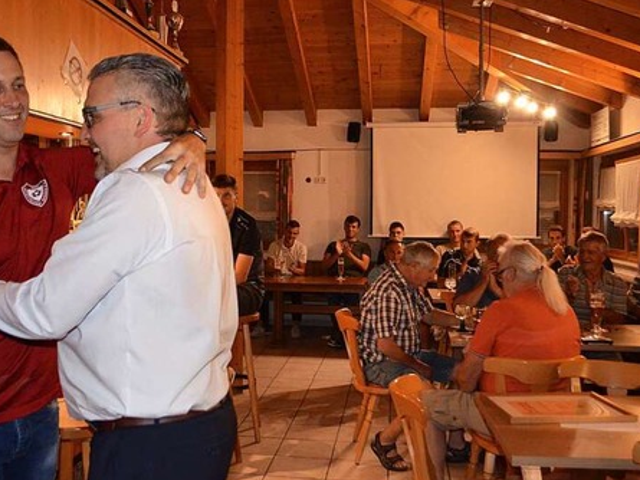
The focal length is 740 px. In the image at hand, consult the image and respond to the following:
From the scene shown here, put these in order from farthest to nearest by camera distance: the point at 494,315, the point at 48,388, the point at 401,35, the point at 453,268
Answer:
the point at 401,35 > the point at 453,268 > the point at 494,315 > the point at 48,388

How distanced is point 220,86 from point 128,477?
5.08m

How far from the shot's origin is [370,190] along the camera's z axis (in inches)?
392

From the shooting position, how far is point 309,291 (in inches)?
307

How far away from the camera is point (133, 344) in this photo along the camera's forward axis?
1264 millimetres

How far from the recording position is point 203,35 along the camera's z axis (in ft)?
28.7

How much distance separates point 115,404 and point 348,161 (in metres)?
8.99

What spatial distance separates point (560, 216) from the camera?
10.1 meters

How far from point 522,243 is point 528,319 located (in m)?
0.42

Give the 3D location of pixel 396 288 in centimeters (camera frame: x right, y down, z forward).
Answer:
(42, 26, 409)

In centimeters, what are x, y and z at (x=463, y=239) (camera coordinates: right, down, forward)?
(141, -1, 737)

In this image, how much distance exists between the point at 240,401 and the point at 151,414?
4.40 m

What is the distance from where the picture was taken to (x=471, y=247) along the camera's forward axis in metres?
7.32

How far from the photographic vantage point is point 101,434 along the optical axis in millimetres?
1308

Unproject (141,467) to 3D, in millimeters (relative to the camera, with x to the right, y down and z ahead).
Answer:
(-315, 403, 1288)

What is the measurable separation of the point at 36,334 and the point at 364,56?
7902 mm

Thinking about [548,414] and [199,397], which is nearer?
[199,397]

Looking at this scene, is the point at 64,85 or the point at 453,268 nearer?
the point at 64,85

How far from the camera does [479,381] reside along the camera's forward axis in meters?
3.53

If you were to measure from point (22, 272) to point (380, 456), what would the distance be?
2947 mm

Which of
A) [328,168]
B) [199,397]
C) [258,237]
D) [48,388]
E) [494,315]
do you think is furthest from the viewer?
[328,168]

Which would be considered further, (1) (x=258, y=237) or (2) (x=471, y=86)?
(2) (x=471, y=86)

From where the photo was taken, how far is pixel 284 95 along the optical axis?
1001cm
